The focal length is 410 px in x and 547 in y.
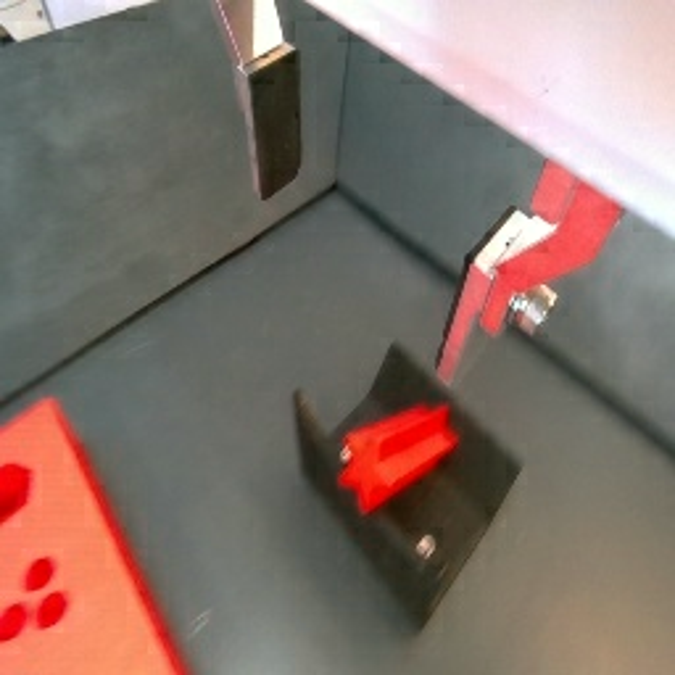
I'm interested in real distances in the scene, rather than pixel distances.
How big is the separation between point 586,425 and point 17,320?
495 mm

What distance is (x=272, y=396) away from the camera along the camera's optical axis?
362mm

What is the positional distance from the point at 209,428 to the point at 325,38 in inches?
15.39

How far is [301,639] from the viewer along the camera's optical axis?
0.262 m

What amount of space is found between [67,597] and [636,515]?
0.381 metres

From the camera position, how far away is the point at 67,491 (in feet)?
0.857

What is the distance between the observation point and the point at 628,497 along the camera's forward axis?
0.309 metres

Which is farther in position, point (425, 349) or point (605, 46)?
point (425, 349)

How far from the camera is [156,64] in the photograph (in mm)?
419

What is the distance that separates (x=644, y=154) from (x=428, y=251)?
393 mm

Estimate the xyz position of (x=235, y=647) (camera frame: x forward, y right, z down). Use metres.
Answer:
(0.260, -0.059, 0.146)

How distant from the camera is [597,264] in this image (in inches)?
14.20

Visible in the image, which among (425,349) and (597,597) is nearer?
(597,597)

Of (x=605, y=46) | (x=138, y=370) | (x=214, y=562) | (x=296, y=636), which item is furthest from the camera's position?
(x=138, y=370)

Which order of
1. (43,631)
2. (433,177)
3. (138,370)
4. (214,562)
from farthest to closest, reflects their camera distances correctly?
(433,177)
(138,370)
(214,562)
(43,631)

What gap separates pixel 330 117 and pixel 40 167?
316mm

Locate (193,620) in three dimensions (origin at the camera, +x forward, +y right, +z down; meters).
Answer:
(0.268, -0.089, 0.138)

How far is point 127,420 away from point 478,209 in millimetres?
365

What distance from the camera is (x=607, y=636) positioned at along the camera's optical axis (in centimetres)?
26.0

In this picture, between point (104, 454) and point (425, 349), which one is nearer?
point (104, 454)

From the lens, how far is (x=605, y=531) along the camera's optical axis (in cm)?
29.5

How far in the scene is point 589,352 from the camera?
358 mm

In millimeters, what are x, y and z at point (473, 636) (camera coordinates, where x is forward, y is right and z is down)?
(261, 92, 142)
